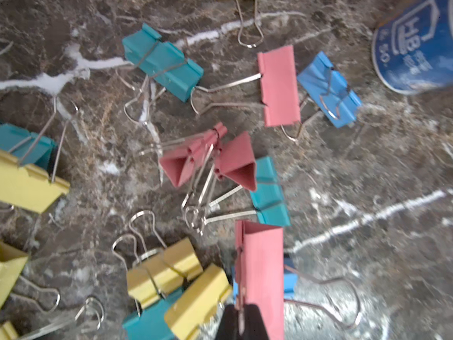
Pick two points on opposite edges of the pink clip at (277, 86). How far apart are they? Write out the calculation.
Real size ≈ 2.6 cm
Edge pixels: (261, 88), (296, 84)
Size in pixels = √((296 - 261)² + (88 - 84)²) = 35 px
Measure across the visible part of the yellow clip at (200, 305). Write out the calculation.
Real size ≈ 2.8 cm
Edge pixels: (184, 292), (213, 315)
Size in pixels = √((213 - 184)² + (315 - 292)²) = 37 px
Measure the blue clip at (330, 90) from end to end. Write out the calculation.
Real size ≈ 5.1 cm
Edge pixels: (309, 65), (354, 120)
Size in pixels = √((354 - 309)² + (120 - 65)²) = 71 px
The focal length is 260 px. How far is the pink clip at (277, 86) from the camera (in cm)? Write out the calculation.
Depth = focal length × real size / size in pixels = 260 × 2.6 / 35 = 19.3 cm
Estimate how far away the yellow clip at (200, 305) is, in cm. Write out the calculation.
Depth = focal length × real size / size in pixels = 260 × 2.8 / 37 = 19.7 cm
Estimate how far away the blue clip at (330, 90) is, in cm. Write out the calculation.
Depth = focal length × real size / size in pixels = 260 × 5.1 / 71 = 18.7 cm
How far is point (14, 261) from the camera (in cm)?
18.1
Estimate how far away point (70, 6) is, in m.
0.18
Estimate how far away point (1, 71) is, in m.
0.18
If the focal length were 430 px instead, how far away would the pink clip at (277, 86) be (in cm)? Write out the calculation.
Depth = focal length × real size / size in pixels = 430 × 2.6 / 35 = 31.9 cm
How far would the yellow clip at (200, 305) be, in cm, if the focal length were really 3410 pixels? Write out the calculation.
Depth = focal length × real size / size in pixels = 3410 × 2.8 / 37 = 258.1 cm
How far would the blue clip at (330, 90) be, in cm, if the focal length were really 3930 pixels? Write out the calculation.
Depth = focal length × real size / size in pixels = 3930 × 5.1 / 71 = 282.3 cm
